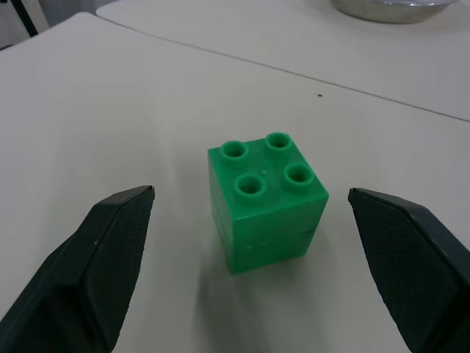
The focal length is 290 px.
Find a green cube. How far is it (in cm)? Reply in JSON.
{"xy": [268, 196], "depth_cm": 9.6}
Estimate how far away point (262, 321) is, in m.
0.10
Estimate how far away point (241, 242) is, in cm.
9.9
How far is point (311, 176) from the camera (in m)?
0.10
